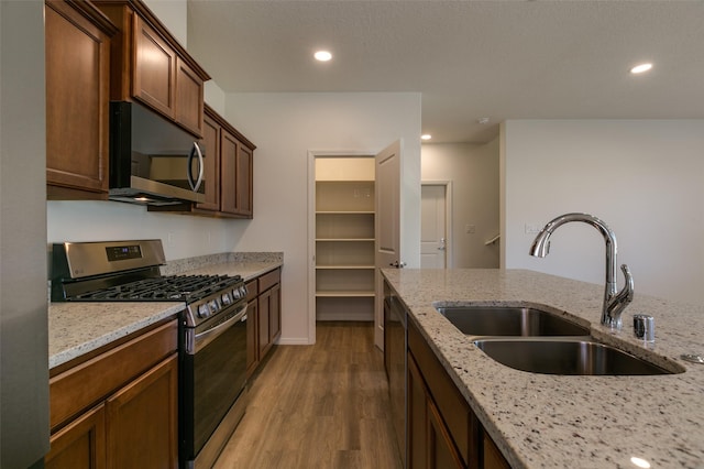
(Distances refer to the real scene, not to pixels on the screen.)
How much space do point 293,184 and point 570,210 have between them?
3.55 meters

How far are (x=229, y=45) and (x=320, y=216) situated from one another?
7.85 feet

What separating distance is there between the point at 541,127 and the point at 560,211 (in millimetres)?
1125

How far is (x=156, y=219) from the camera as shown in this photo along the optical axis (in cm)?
236

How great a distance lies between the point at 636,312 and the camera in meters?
1.16

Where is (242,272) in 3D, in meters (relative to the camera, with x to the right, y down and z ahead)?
(-0.85, 0.30, 2.58)

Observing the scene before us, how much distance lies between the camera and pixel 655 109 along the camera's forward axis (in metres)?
3.96

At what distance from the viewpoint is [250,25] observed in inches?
95.3

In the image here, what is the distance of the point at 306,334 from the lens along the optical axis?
3.54 metres

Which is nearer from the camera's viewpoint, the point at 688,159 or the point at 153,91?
the point at 153,91

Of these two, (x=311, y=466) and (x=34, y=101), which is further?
(x=311, y=466)

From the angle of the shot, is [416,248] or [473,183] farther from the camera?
[473,183]

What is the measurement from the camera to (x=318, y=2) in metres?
2.18

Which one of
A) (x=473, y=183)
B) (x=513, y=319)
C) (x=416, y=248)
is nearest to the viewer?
(x=513, y=319)

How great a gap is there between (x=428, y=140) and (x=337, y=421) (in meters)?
4.39

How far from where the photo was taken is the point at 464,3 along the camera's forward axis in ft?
7.12

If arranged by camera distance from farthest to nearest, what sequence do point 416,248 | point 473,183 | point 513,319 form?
1. point 473,183
2. point 416,248
3. point 513,319

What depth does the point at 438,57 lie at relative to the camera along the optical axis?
2830mm

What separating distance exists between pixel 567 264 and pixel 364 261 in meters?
2.61

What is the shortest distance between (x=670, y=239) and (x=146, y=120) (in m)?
5.78

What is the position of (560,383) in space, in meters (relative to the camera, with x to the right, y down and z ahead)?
(0.39, 0.28, 0.62)

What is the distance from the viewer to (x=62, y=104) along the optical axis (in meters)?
1.20

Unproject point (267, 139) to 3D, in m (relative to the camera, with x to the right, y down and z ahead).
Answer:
(-0.90, -1.02, 3.56)
